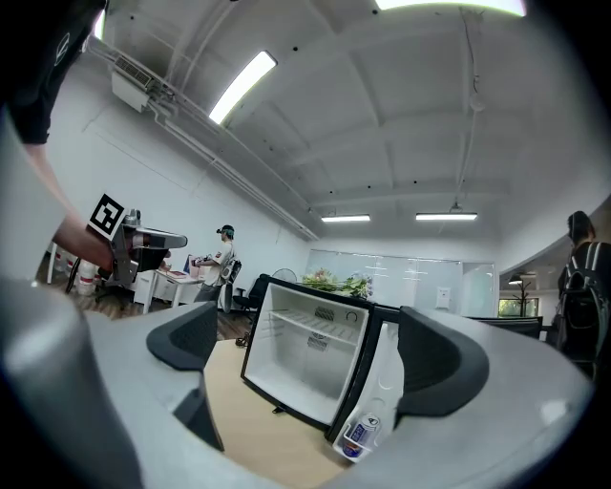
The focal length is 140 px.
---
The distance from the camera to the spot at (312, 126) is 2.40 m.
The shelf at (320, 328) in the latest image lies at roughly 0.49 m from the camera.
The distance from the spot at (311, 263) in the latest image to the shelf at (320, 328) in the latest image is 4.68 m.
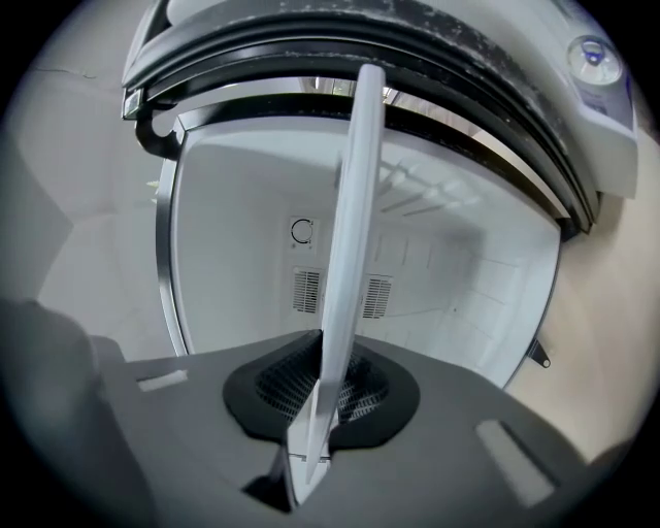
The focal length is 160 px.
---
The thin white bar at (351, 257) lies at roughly 0.06 m from the camera.
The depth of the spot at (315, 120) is 0.07 m.
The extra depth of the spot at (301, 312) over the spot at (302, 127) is 0.25 m.
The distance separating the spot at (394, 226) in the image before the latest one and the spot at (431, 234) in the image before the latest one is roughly 1.15 m.
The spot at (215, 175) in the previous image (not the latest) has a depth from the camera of 2.84 m.
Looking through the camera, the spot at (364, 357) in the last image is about 0.07 m away.
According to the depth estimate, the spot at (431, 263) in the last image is 0.30 m from the camera.
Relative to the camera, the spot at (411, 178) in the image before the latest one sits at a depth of 2.77 m.
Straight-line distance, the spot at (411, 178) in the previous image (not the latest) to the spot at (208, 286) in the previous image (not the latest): 4.71 m.
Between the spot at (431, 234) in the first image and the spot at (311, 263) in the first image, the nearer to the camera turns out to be the spot at (431, 234) in the first image.
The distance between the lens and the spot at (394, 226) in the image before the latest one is 4.11 m.
